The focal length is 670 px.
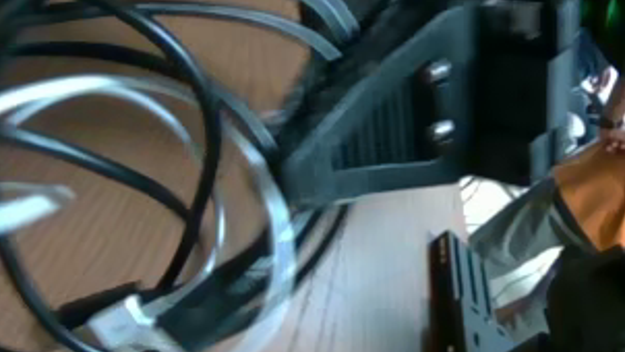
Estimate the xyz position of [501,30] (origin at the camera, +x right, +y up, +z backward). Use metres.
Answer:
(0.063, 0.048, -0.215)

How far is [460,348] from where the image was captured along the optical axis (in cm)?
51.4

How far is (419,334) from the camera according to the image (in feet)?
1.75

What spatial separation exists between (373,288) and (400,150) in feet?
1.08

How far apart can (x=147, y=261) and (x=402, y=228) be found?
304 millimetres

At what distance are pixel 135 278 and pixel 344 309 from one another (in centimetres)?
16.5

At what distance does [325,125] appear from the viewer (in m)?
0.19

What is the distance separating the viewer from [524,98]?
8.57 inches

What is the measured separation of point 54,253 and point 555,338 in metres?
0.31

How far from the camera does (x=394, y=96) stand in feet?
0.67

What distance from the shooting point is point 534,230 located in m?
1.65

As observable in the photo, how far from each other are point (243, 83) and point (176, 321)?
416 millimetres

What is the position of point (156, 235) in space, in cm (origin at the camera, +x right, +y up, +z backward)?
(-8.5, -3.3, -39.7)

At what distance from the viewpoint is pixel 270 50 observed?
66.1 centimetres

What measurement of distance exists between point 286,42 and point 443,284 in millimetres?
293

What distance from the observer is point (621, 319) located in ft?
1.32

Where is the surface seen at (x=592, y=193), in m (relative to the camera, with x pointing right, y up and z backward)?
(0.665, -0.043, -1.521)

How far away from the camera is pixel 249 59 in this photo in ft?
2.02
